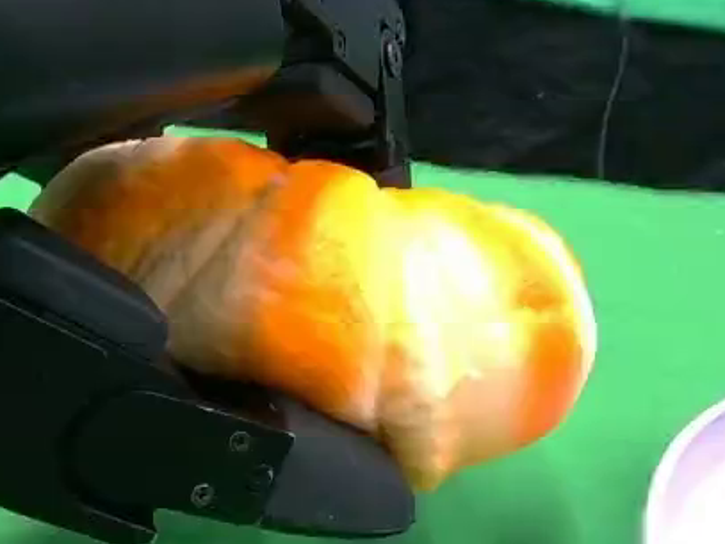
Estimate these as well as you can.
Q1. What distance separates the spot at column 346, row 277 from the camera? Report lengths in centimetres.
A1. 11.1

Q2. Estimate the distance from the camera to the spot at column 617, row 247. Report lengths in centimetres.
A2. 38.6

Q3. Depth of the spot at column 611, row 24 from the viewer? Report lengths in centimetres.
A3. 71.4

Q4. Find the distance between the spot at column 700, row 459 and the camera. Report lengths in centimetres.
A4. 19.1

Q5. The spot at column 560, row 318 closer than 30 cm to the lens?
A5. yes

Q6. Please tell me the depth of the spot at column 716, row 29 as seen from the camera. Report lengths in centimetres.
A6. 71.7

